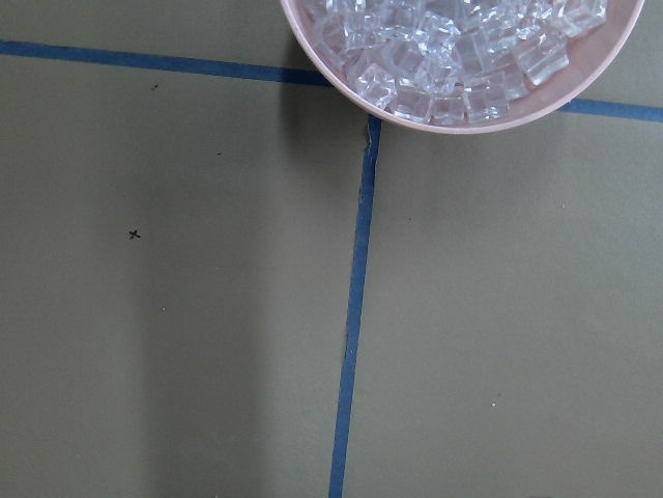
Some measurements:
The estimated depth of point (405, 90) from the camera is 29.3 centimeters.
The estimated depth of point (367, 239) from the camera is 35.6 centimeters.
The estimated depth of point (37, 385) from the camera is 36.1 centimeters.
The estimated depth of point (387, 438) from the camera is 36.8 centimeters.
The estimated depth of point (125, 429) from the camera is 36.4 centimeters.
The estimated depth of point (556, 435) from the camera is 36.9 centimeters.
